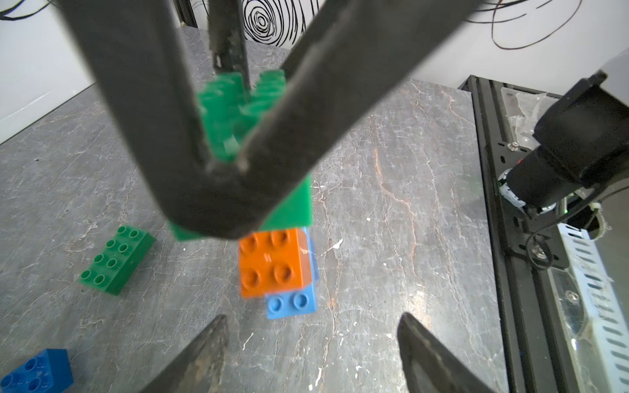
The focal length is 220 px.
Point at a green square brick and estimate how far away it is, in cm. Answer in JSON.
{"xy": [110, 271], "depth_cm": 22.5}
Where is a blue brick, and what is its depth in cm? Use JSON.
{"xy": [55, 373], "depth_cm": 18.2}
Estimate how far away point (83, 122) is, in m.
0.364
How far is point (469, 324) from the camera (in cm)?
23.2
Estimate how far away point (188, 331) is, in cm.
21.7
